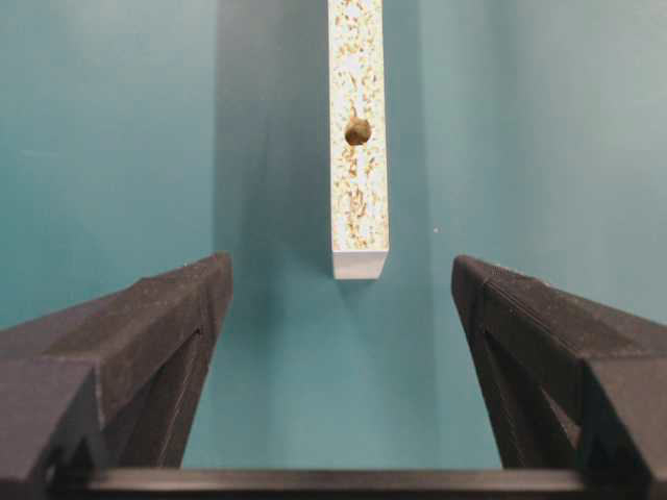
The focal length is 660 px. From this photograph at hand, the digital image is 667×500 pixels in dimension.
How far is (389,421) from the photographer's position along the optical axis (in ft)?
0.728

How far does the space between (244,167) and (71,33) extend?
0.084m

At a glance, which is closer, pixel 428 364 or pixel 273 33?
pixel 428 364

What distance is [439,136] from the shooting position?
240 mm

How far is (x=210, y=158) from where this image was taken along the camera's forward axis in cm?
24.0

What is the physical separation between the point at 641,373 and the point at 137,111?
20.6cm

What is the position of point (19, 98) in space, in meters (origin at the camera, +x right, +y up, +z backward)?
(-0.112, 0.054, -0.243)

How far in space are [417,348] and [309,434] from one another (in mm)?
47

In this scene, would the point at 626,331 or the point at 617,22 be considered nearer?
the point at 626,331

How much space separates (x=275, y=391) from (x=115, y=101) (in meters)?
0.120

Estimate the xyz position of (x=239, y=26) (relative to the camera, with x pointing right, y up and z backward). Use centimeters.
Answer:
(-3.1, 8.2, -24.9)

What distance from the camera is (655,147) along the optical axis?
23.9 centimetres

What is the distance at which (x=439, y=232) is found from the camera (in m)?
0.234

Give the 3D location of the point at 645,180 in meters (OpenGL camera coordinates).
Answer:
(0.116, 0.023, -0.236)

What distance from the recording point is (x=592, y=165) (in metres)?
0.238

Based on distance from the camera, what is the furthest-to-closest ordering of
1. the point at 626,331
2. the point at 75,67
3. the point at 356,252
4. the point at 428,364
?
the point at 75,67, the point at 428,364, the point at 356,252, the point at 626,331

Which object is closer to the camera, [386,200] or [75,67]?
[386,200]

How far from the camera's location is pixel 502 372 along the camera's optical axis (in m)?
0.128

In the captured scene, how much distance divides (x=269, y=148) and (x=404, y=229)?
0.187ft

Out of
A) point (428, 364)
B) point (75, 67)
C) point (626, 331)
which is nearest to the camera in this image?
point (626, 331)

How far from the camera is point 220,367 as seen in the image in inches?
8.89

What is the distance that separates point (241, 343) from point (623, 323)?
15.2 cm

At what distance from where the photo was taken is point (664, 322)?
22.8 cm
